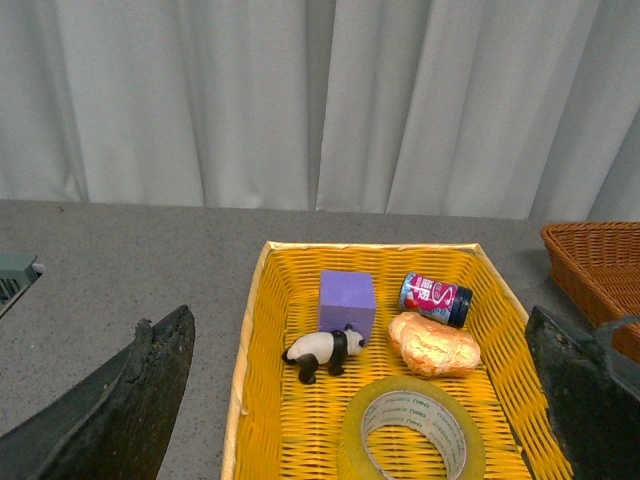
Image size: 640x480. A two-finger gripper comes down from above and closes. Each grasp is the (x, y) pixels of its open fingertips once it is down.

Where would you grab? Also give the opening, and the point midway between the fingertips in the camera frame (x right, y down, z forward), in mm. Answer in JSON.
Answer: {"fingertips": [[307, 314], [379, 336]], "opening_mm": 81, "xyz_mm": [25, 86, 429]}

